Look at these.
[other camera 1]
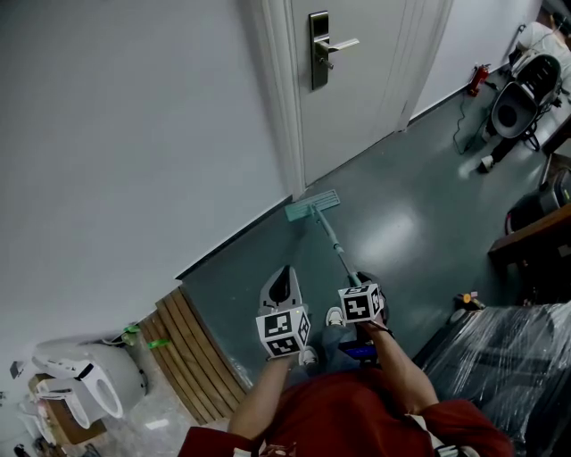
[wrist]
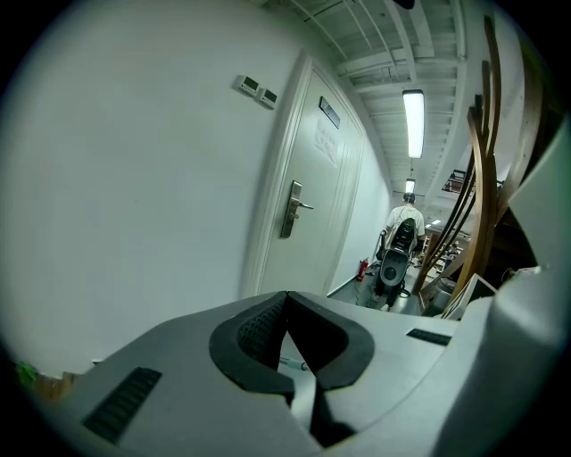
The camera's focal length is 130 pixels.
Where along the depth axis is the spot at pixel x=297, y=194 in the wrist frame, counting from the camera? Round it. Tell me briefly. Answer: That's 3 ft.
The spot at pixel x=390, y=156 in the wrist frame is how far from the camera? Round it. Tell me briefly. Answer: Close to 8 ft.
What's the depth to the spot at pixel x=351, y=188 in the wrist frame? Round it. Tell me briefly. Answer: I'd estimate 5 ft.
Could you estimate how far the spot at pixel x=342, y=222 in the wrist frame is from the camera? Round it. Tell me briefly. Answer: The depth is 5 ft.
